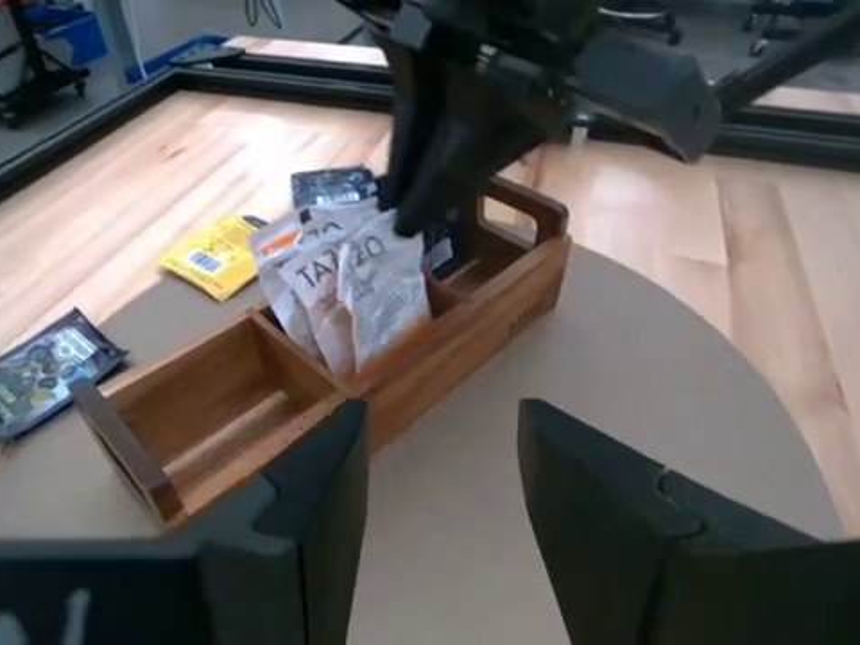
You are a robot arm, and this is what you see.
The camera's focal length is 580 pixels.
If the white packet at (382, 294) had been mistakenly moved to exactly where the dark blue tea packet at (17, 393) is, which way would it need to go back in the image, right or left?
right
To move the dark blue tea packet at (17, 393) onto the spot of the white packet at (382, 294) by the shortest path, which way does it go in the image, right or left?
right
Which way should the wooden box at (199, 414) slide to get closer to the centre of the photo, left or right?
right
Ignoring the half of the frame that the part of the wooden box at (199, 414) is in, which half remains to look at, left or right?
right
